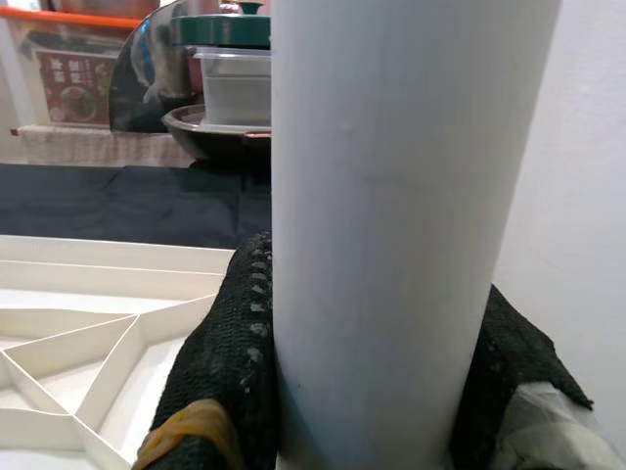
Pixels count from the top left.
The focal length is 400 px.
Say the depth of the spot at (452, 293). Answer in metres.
0.055 metres

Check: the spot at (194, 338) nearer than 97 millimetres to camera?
yep

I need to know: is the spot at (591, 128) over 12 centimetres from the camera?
yep

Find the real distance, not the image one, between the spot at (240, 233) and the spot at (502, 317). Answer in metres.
0.423 metres

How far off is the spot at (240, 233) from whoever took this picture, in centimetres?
47.0 centimetres

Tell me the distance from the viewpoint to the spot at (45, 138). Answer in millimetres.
790 millimetres

